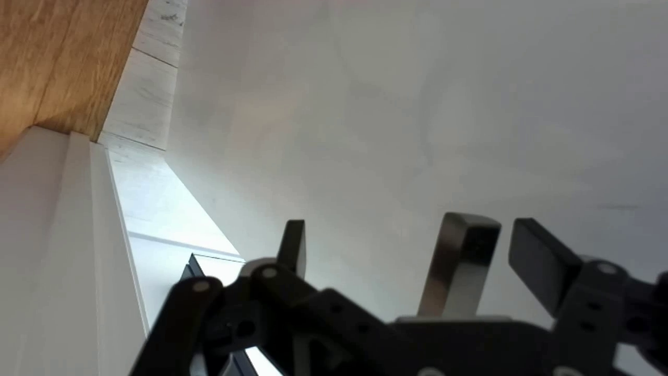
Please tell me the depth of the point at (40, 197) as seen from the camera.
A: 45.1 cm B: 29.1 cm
A

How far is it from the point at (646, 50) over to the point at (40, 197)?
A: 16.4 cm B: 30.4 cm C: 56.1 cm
C

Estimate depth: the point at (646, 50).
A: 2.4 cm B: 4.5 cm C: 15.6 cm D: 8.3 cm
C

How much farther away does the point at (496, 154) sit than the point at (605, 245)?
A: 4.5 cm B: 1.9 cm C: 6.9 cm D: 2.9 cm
A

